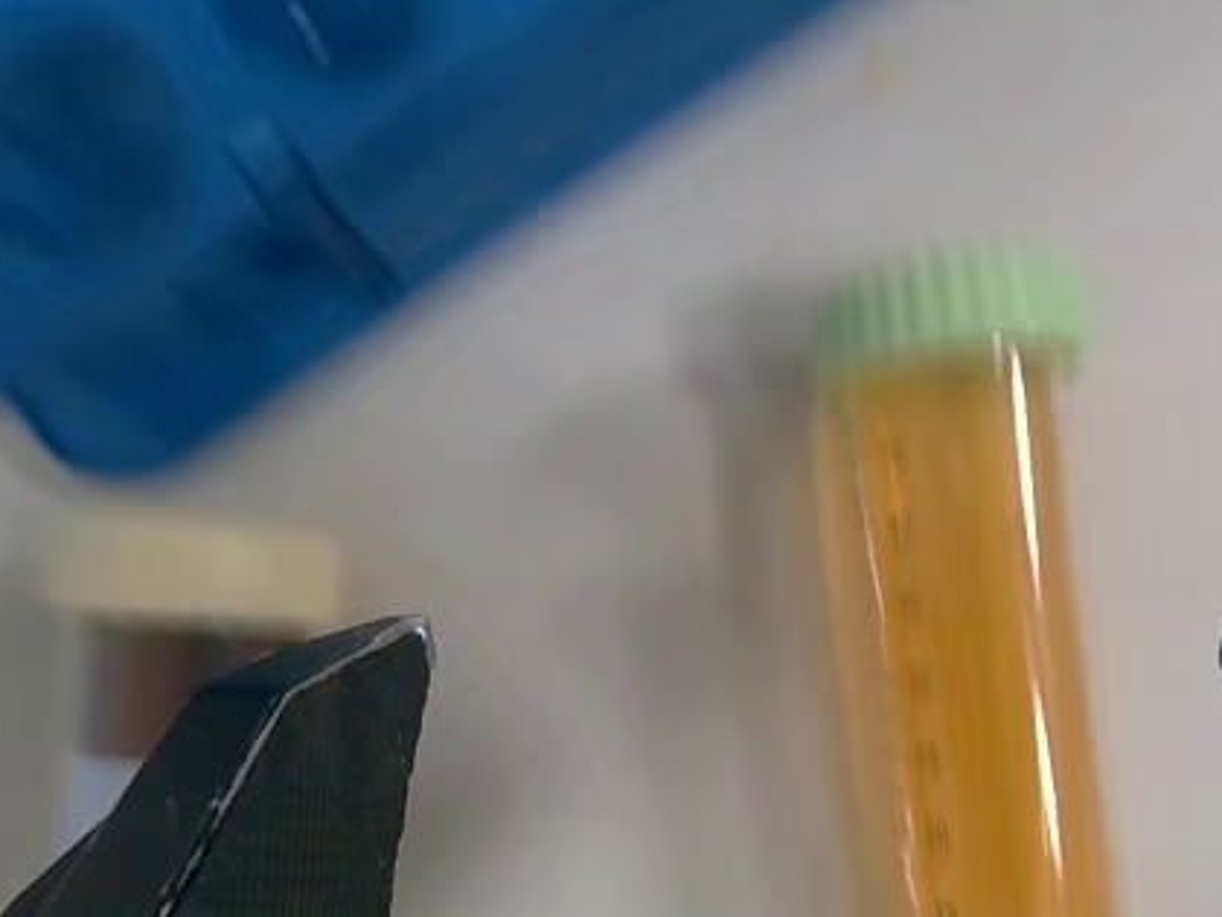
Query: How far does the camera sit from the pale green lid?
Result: Approximately 0.138 m.
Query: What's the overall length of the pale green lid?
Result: Roughly 0.032 m.
